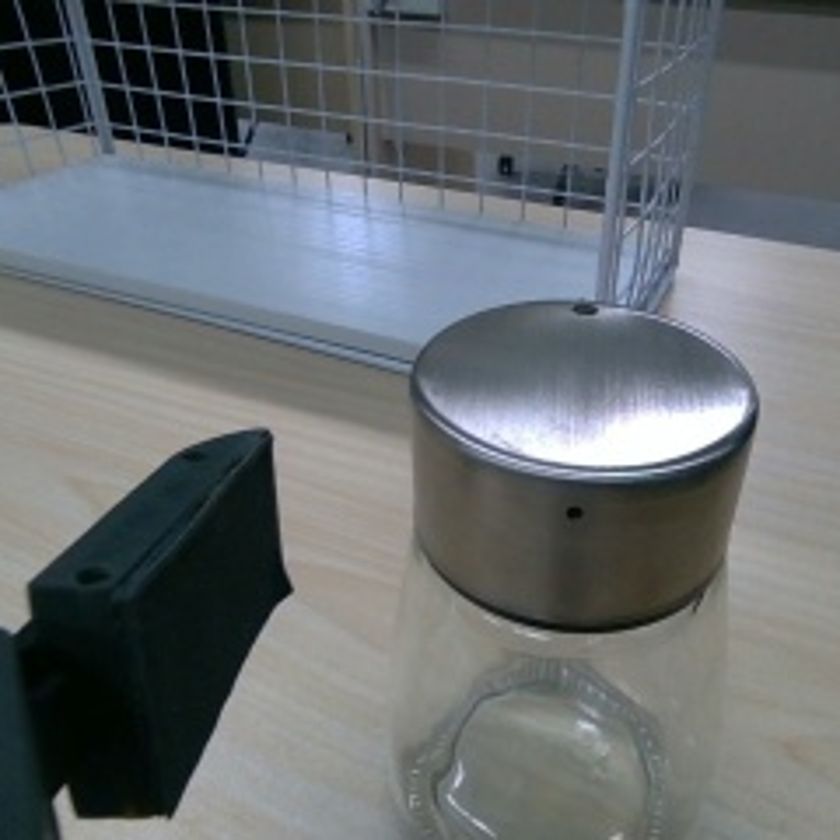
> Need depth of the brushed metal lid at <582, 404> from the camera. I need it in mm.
Somewhere near 109 millimeters.
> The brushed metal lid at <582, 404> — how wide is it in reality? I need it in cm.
Roughly 5 centimeters.
